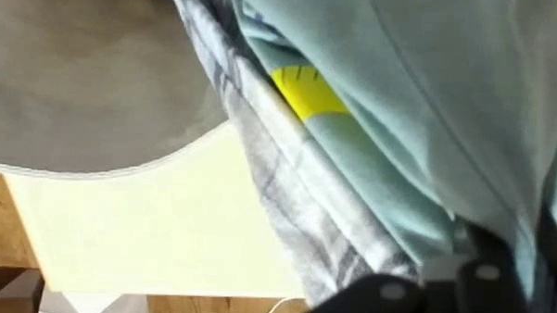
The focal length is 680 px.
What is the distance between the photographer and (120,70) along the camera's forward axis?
1.482ft

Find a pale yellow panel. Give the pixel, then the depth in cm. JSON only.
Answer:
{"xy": [157, 223], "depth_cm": 96.2}

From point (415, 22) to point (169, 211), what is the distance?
0.803m

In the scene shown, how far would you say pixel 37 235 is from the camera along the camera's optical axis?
39.42 inches

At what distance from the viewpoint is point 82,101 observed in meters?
0.426

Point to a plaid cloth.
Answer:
[292,186]

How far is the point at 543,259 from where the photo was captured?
0.136 meters

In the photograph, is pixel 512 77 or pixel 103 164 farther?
pixel 103 164

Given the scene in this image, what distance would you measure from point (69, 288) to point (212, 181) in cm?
34.0

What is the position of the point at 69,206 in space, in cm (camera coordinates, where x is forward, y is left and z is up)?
(95.1, 27.2, -6.7)

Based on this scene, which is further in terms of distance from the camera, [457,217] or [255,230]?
[255,230]

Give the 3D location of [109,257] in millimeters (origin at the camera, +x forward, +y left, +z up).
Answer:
(1020, 238, -146)

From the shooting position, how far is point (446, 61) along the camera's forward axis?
0.532 ft

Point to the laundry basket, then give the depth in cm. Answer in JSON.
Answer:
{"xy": [0, 47], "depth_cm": 43.9}

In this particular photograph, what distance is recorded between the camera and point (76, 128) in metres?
0.408

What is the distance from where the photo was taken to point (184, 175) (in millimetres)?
895

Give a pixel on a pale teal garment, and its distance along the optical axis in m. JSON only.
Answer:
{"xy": [418, 31], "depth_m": 0.167}

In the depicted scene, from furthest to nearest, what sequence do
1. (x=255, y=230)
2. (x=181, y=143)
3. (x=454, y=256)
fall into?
(x=255, y=230)
(x=181, y=143)
(x=454, y=256)

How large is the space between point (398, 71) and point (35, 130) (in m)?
0.285

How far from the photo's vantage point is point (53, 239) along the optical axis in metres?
1.000

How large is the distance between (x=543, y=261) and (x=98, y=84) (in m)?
0.350
